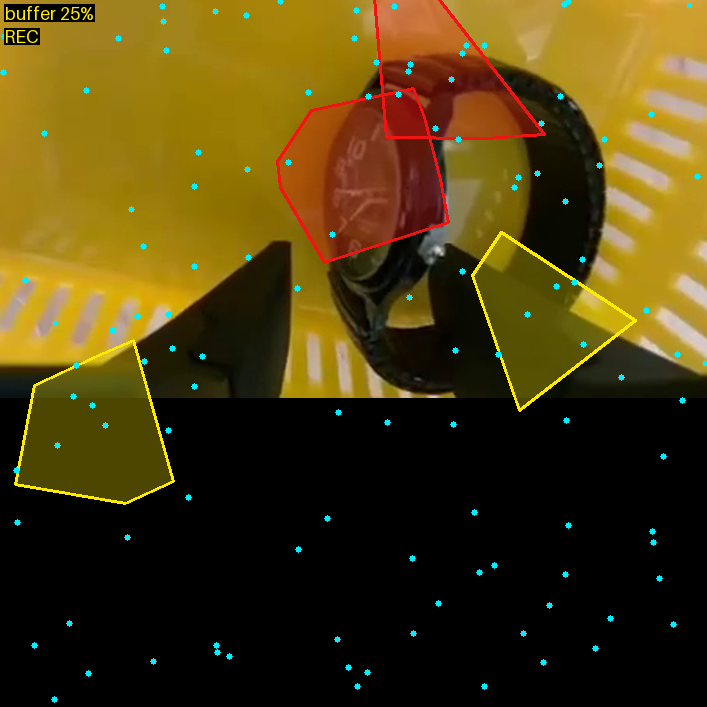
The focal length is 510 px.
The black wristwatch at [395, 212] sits 8.4 centimetres from the camera.
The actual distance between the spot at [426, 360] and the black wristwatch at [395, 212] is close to 3.9 centimetres.
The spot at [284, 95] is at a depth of 10.5 centimetres.
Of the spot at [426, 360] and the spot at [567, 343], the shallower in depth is the spot at [567, 343].
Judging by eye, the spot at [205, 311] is 7.2 centimetres from the camera.
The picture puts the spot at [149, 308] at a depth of 11.2 centimetres.
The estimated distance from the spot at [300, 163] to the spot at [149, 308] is 4.7 centimetres.
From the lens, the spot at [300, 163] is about 11.1 centimetres away.
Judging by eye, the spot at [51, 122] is 9.9 centimetres from the camera.
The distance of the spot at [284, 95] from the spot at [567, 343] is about 6.8 centimetres.
